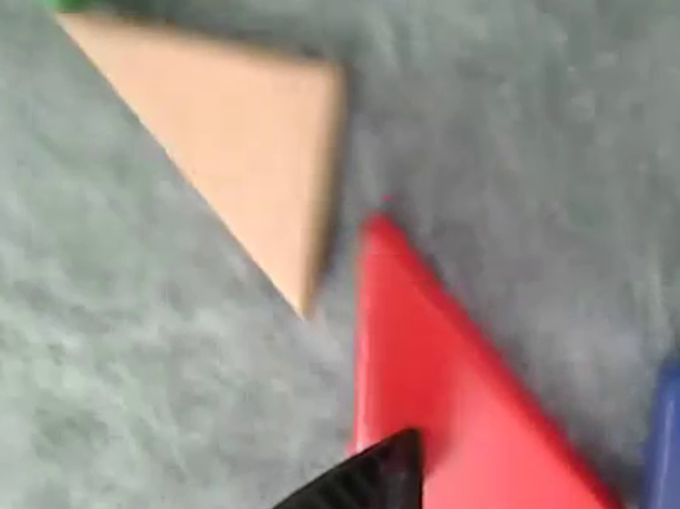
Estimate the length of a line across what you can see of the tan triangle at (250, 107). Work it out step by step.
Real span ≈ 2.2 cm
Edges: (178, 167), (310, 59)
Apparent span = sqrt((310 - 178)^2 + (167 - 59)^2) = 171 px
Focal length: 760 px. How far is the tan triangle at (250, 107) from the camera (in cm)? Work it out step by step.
Depth = focal length * real span / apparent span = 760 * 2.2 / 171 = 9.8 cm
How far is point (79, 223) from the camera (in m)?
0.113
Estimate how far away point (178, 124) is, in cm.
9.7
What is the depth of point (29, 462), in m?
0.133
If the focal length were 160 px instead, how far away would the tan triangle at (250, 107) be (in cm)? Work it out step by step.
Depth = focal length * real span / apparent span = 160 * 2.2 / 171 = 2.1 cm
